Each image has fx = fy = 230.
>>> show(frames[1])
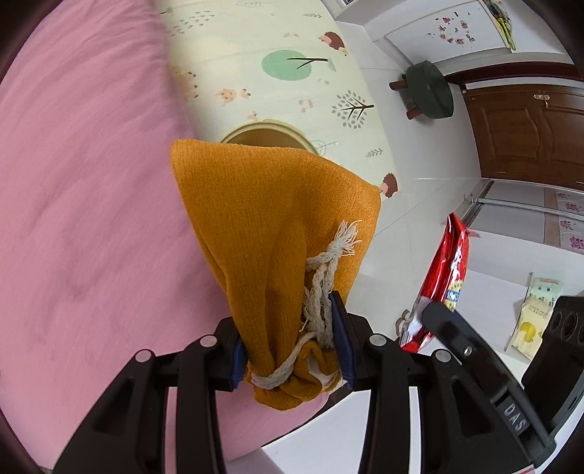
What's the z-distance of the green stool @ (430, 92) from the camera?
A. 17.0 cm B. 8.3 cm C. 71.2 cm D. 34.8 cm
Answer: C. 71.2 cm
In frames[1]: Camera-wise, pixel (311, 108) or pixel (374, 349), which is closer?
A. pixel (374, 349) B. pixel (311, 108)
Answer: A. pixel (374, 349)
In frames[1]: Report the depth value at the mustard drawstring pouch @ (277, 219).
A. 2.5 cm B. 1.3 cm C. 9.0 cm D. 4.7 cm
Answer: C. 9.0 cm
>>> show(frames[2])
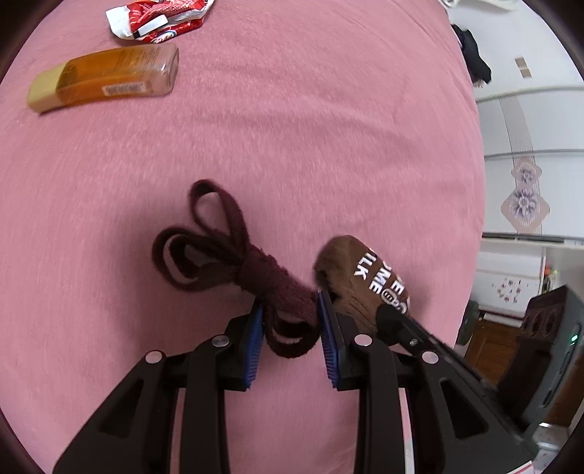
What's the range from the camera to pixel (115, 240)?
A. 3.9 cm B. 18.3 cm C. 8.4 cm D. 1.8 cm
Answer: C. 8.4 cm
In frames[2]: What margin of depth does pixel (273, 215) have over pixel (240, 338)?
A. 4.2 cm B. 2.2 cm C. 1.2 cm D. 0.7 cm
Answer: A. 4.2 cm
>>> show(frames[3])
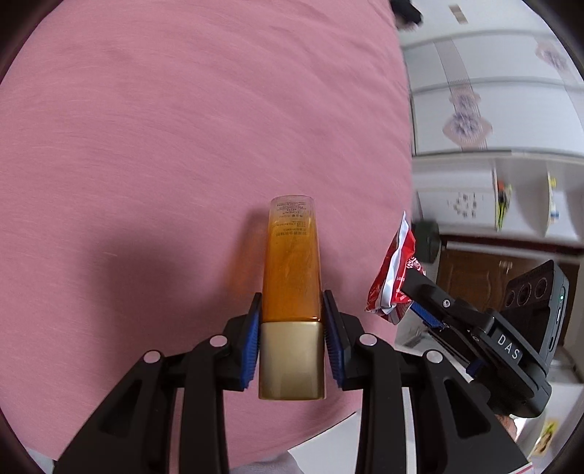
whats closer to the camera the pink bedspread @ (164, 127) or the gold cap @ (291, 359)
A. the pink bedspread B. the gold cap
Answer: B. the gold cap
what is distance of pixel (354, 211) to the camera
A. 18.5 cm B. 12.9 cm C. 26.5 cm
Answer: C. 26.5 cm
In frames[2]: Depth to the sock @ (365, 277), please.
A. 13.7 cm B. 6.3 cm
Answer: A. 13.7 cm
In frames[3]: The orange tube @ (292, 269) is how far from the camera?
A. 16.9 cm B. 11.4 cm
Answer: B. 11.4 cm
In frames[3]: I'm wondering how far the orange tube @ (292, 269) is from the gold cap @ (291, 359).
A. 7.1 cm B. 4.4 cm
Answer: B. 4.4 cm
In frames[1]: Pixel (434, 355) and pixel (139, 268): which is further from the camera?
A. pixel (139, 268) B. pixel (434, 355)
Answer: A. pixel (139, 268)
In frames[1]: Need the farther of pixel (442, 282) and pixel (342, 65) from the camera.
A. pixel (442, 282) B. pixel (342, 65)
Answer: B. pixel (342, 65)
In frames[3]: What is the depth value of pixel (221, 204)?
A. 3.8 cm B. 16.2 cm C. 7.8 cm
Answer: B. 16.2 cm
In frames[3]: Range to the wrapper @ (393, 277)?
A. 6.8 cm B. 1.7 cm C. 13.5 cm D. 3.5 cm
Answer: C. 13.5 cm
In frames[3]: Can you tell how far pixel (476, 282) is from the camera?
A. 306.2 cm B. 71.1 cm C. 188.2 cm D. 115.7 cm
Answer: C. 188.2 cm
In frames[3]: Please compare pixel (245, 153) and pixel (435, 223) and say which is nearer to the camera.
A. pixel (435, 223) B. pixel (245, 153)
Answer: B. pixel (245, 153)
